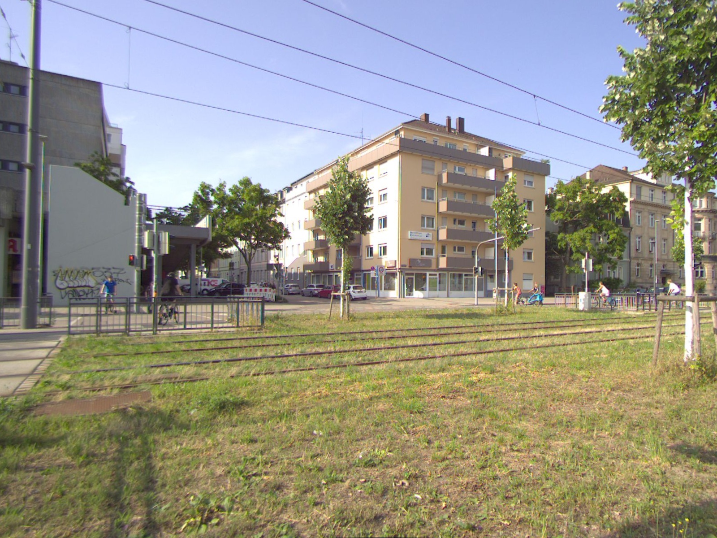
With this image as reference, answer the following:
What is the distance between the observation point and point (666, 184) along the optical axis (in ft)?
22.2

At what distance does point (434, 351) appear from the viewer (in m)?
8.85

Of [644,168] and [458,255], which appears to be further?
[458,255]

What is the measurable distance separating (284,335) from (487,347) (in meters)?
5.33

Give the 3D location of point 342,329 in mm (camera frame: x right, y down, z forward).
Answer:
(-463, 1679, 12825)

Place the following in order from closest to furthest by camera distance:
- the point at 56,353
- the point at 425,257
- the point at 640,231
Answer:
the point at 56,353 < the point at 425,257 < the point at 640,231

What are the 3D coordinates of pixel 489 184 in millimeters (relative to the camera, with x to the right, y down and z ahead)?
(14215, -8768, 47122)

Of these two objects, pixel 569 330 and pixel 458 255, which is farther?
pixel 458 255

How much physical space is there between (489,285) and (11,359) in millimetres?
46150

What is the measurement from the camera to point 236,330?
1245 centimetres

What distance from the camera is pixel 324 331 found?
1251 cm

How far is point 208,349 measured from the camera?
9.48 meters

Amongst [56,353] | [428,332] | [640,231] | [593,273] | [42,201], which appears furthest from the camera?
[640,231]

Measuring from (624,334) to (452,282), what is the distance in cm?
3550

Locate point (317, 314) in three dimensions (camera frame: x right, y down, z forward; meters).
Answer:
(-1.63, 1.75, 17.51)

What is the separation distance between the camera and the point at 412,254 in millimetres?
44117

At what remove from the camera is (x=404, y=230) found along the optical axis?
4370 centimetres

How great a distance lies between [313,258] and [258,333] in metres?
47.5

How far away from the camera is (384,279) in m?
46.4

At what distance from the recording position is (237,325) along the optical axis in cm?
1297

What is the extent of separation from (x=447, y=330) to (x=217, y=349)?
651cm

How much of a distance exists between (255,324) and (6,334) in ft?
18.7

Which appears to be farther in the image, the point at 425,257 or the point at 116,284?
the point at 425,257
